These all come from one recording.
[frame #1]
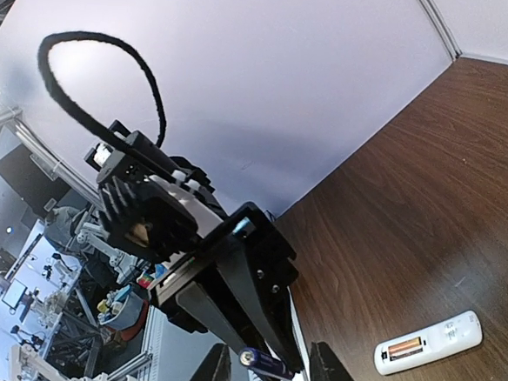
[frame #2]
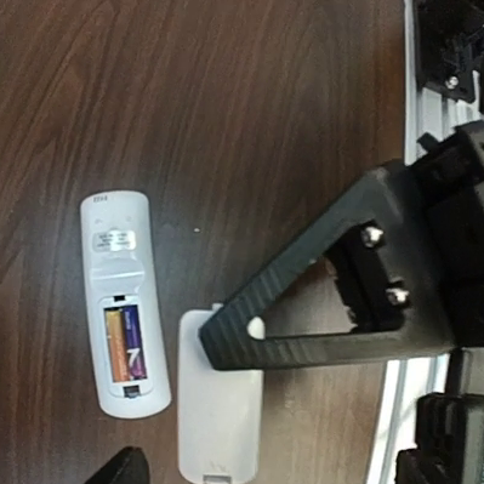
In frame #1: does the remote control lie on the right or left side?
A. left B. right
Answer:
B
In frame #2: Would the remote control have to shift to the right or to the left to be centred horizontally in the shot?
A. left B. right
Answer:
B
